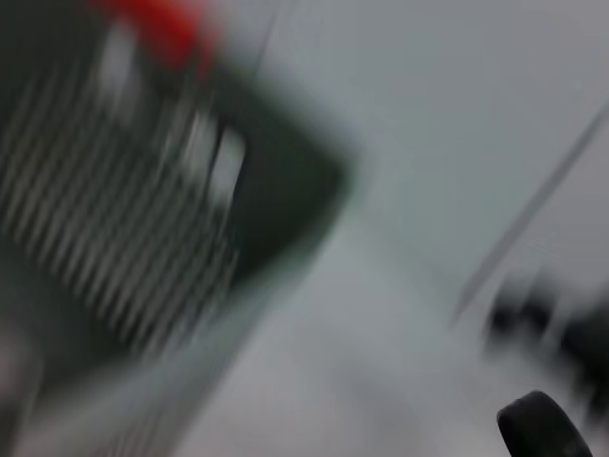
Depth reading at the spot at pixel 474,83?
The camera is 921 mm from the spot at pixel 474,83.
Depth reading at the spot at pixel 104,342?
The camera is 470 mm from the spot at pixel 104,342.
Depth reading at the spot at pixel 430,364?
The camera is 744 mm from the spot at pixel 430,364.
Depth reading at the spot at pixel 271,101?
The camera is 420 mm from the spot at pixel 271,101.
